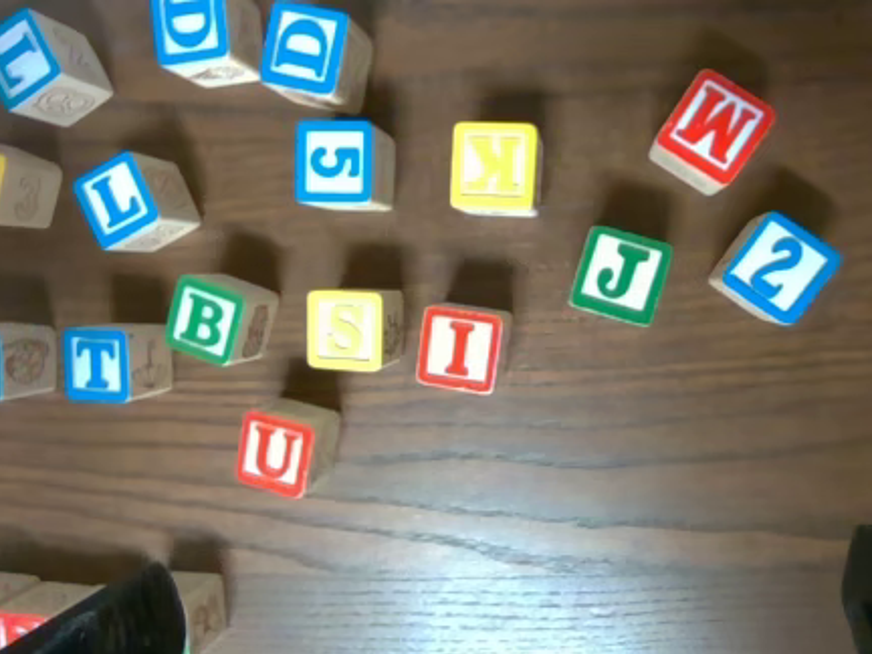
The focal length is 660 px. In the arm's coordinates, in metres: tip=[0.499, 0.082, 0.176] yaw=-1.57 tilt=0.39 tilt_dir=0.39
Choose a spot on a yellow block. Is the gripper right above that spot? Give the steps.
Yellow block: at (493, 148)
Where the gripper would land: (559, 413)
Error right in the image ~ -0.023 m
Error up in the image ~ 0.100 m
Image right, in the arm's axes = (cos(yaw), sin(yaw)) = (cos(-1.57), sin(-1.57)) = (0.001, -1.000)
Image up, in the arm's axes = (-sin(yaw), cos(yaw)) = (1.000, 0.001)
Move = error right * image right + error up * image up = -0.023 * (0.001, -1.000) + 0.100 * (1.000, 0.001) = (0.100, 0.023) m
Goal = tip + move = (0.499, 0.082) + (0.100, 0.023) = (0.599, 0.105) m
Distance to move = sqrt(0.100**2 + 0.023**2) = 0.103 m
Lined up (within 0.02 m)? 0.103 >= 0.02, so no
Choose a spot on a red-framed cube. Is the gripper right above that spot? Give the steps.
Red-framed cube: at (463, 332)
Where the gripper would land: (559, 413)
Error right in the image ~ -0.035 m
Error up in the image ~ 0.034 m
Image right, in the arm's axes = (cos(yaw), sin(yaw)) = (cos(-1.57), sin(-1.57)) = (0.001, -1.000)
Image up, in the arm's axes = (-sin(yaw), cos(yaw)) = (1.000, 0.001)
Move = error right * image right + error up * image up = -0.035 * (0.001, -1.000) + 0.034 * (1.000, 0.001) = (0.034, 0.035) m
Goal = tip + move = (0.499, 0.082) + (0.034, 0.035) = (0.533, 0.117) m
Distance to move = sqrt(0.034**2 + 0.035**2) = 0.049 m
Lined up (within 0.02 m)? 0.049 >= 0.02, so no
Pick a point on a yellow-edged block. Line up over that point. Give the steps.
Yellow-edged block: at (356, 315)
Where the gripper would land: (559, 413)
Error right in the image ~ -0.076 m
Error up in the image ~ 0.040 m
Image right, in the arm's axes = (cos(yaw), sin(yaw)) = (cos(-1.57), sin(-1.57)) = (0.001, -1.000)
Image up, in the arm's axes = (-sin(yaw), cos(yaw)) = (1.000, 0.001)
Move = error right * image right + error up * image up = -0.076 * (0.001, -1.000) + 0.040 * (1.000, 0.001) = (0.040, 0.076) m
Goal = tip + move = (0.499, 0.082) + (0.040, 0.076) = (0.539, 0.158) m
Distance to move = sqrt(0.040**2 + 0.076**2) = 0.086 m
Lined up to begin with (within 0.02 m)? 0.086 >= 0.02, so no
